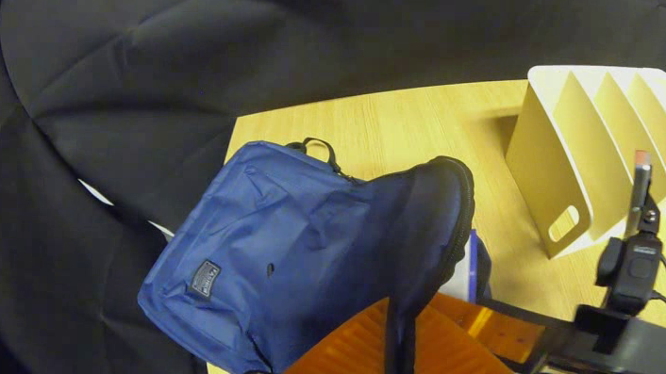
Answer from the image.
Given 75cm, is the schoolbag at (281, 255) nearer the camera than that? yes
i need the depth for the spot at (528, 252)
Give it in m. 0.364m
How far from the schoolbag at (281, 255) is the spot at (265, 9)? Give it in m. 0.398m
